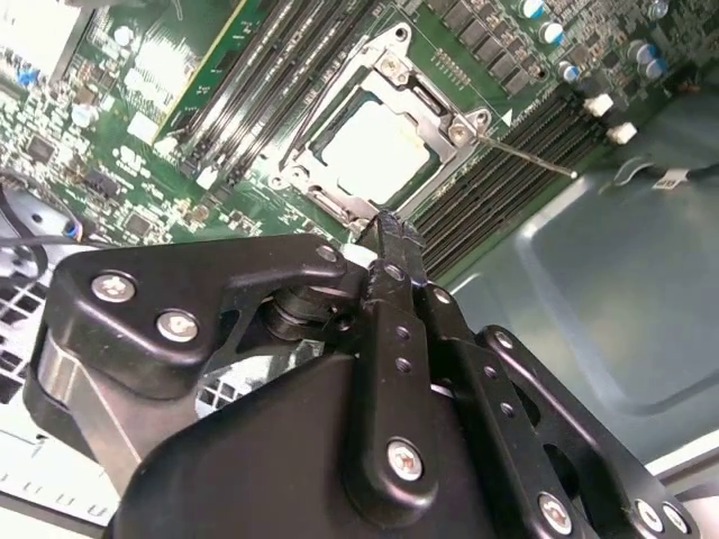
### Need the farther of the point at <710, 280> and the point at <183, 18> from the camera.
the point at <183, 18>

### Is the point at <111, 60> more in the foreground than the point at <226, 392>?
yes

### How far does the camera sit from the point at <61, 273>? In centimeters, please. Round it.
around 7 cm

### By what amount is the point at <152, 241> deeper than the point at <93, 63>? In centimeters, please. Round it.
around 5 cm

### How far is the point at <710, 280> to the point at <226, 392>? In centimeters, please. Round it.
around 29 cm

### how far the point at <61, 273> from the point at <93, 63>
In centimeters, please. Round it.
around 18 cm

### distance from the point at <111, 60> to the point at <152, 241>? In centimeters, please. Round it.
around 10 cm

